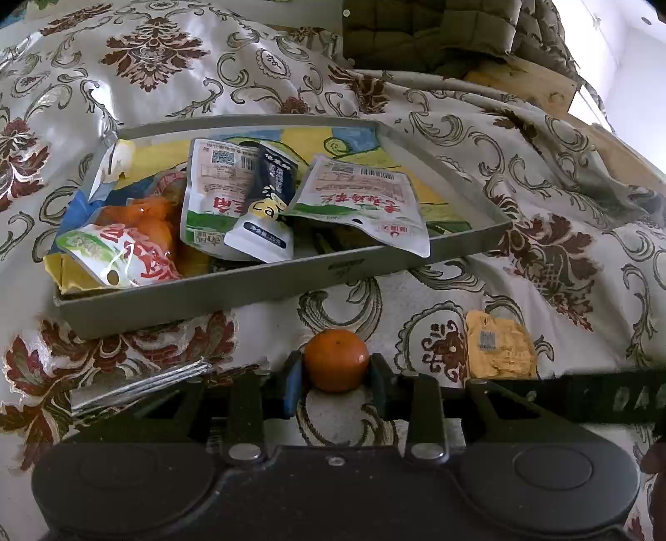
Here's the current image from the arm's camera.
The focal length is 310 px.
camera range to the mandarin at column 336, row 360: 5.4 inches
distance camera to pixel column 446, row 112: 15.4 inches
the patterned bedspread at column 541, row 233 or the grey tray at column 291, row 287 farther away: The patterned bedspread
